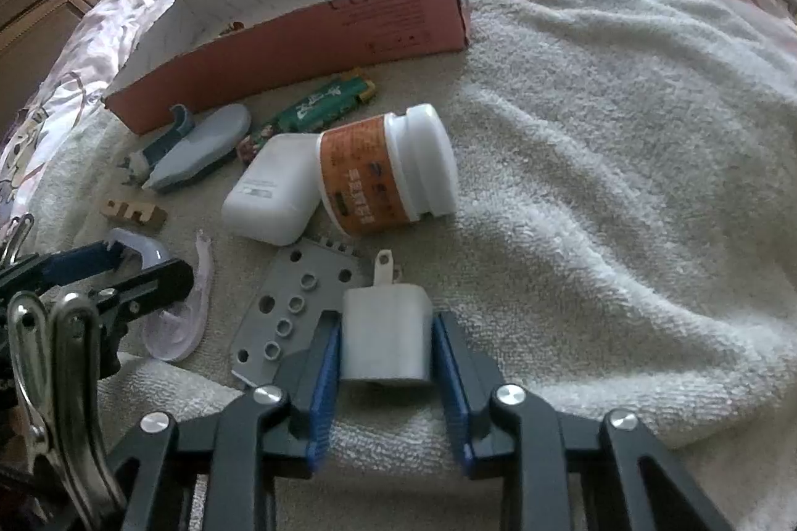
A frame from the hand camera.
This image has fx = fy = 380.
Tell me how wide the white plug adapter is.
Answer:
26 mm.
